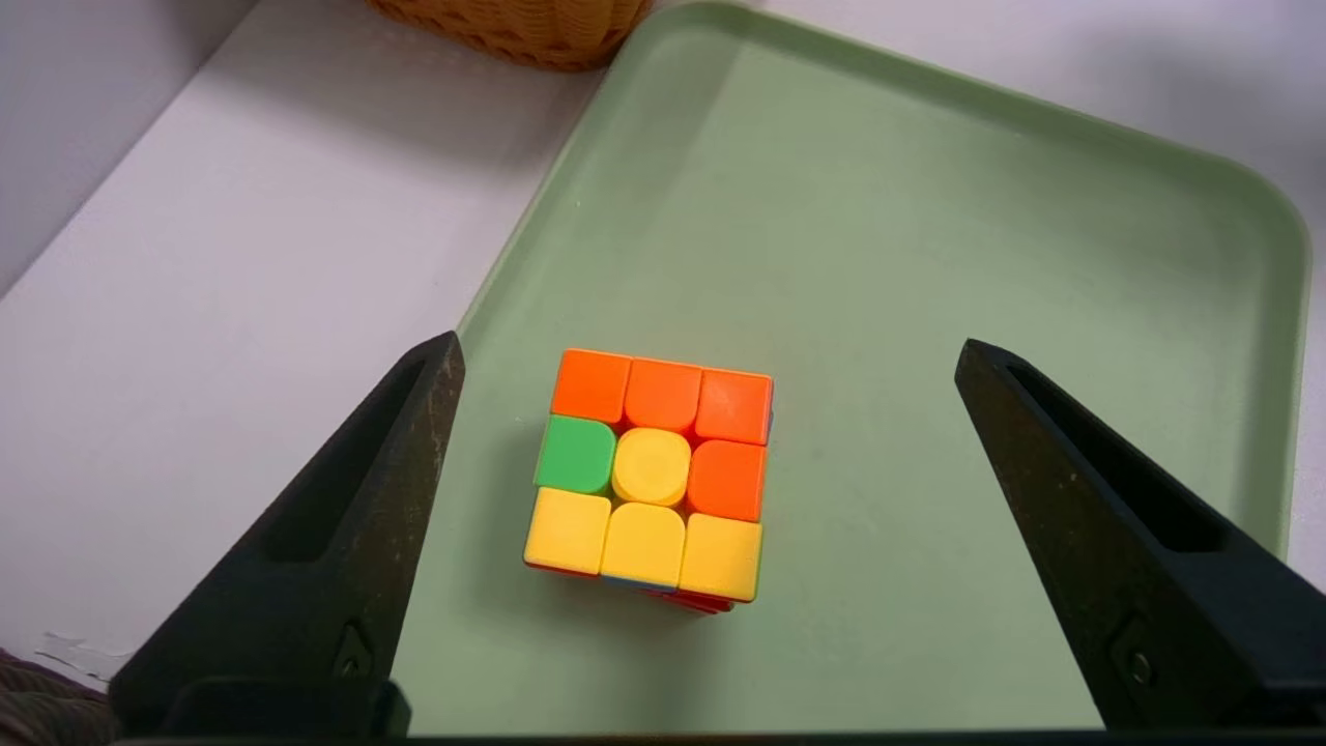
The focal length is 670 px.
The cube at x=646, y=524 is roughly 55 millimeters across.
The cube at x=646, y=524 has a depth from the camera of 158 millimeters.
